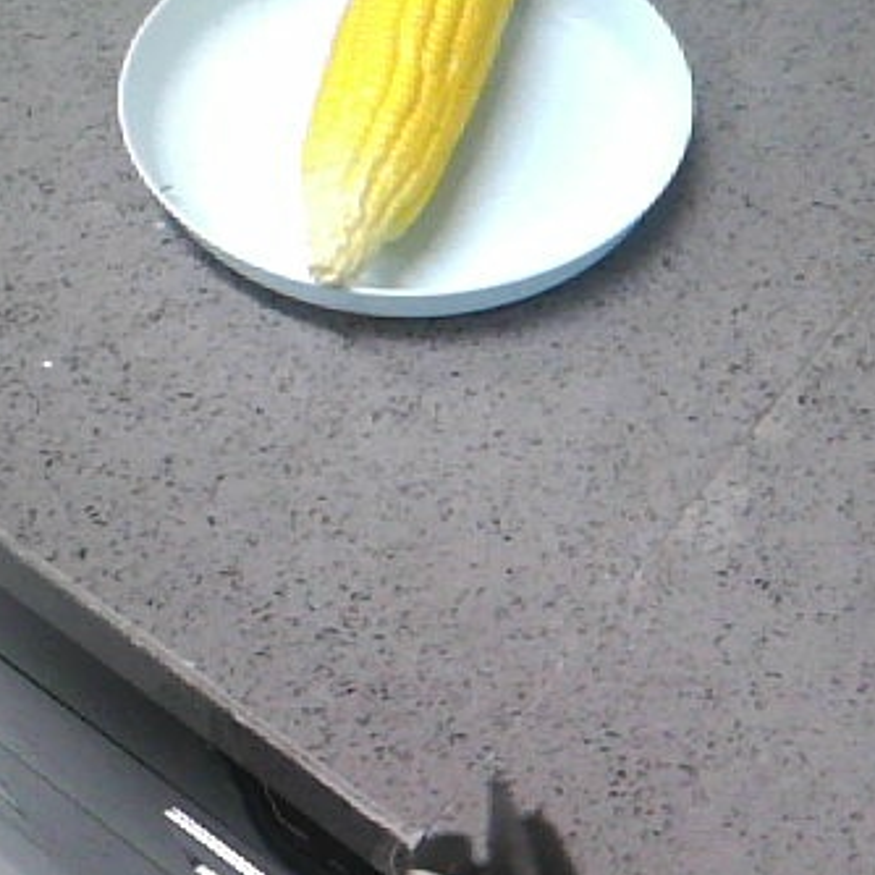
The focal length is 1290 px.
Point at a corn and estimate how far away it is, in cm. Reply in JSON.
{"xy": [412, 53], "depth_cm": 38.5}
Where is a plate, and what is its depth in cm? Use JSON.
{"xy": [575, 140], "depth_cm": 43.2}
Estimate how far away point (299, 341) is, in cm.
38.8
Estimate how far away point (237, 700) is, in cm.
32.6
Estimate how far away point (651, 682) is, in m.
0.332
